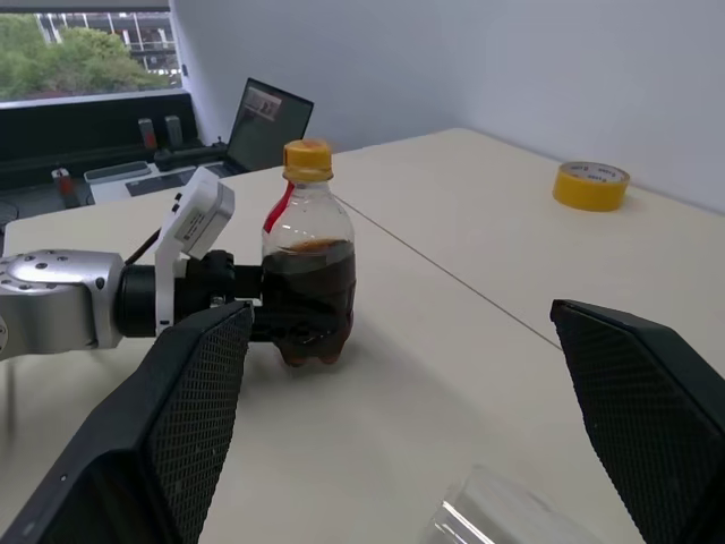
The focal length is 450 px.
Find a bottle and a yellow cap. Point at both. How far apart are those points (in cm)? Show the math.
Bottle: pixel (308, 235), depth ≈ 27.9 cm
Yellow cap: pixel (308, 158), depth ≈ 26.5 cm
Gap in the image plane ≈ 4.5 cm
Depth gap = 27.9 − 26.5 = 1.4 cm
Distance = √(gap in the image plane² + depth gap²) = √(4.5² + 1.4²) = 4.7 cm
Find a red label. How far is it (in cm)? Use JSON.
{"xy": [280, 206], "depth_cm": 28.7}
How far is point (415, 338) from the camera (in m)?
0.38
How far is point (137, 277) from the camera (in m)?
0.27
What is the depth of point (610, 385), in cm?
7.9
